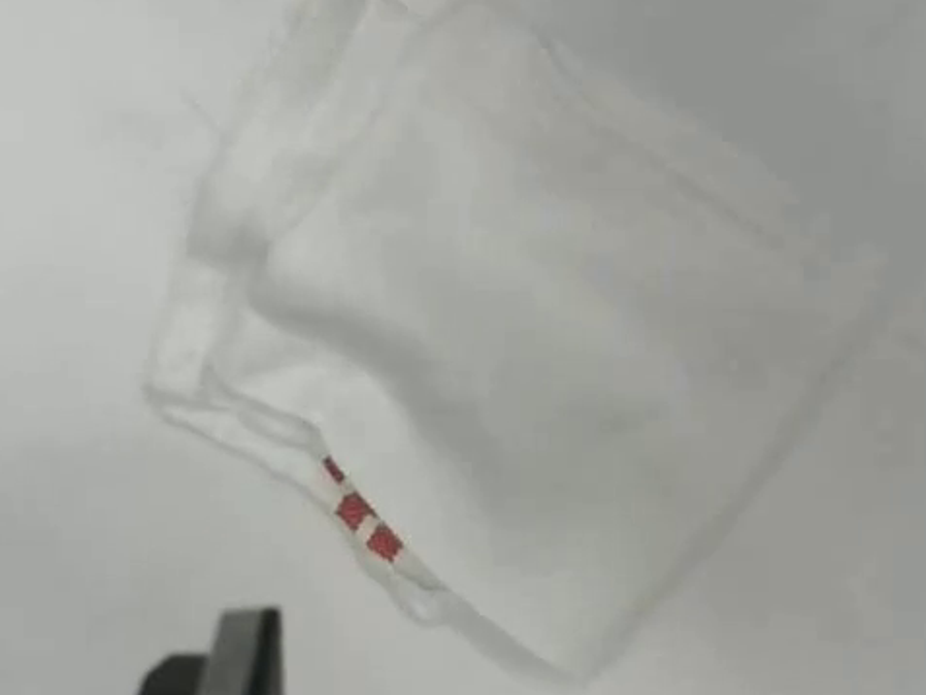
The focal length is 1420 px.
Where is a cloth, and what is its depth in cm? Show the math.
Pixel: (573, 323)
Endpoints: (221, 143), (749, 499)
Span in pixels = √((749 − 221)² + (499 − 143)²) = 637 px
Actual span ≈ 18.8 cm
Distance = focal length × actual span ÷ span in pixels = 1420 × 18.8 ÷ 637 = 41.9 cm
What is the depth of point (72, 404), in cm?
44.6
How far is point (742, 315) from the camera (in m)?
0.409
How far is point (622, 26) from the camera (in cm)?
38.3
